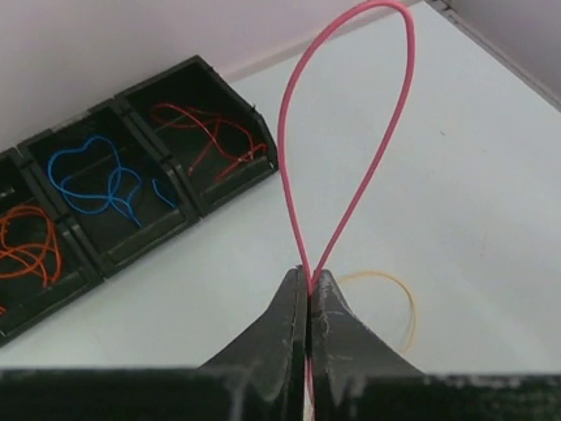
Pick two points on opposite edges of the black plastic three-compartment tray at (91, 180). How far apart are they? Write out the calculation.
True size: about 18.3 cm
Opposite edges: (63, 124), (132, 262)
Apparent size = sqrt((132 - 63)^2 + (262 - 124)^2) = 154 px
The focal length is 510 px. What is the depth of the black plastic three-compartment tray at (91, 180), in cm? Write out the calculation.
Depth = focal length * true size / apparent size = 510 * 18.3 / 154 = 60.6 cm
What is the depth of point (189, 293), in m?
0.56
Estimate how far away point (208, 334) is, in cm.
53.9
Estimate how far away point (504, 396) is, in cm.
3.3
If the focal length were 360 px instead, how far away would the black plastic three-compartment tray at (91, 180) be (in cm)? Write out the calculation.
Depth = focal length * true size / apparent size = 360 * 18.3 / 154 = 42.8 cm
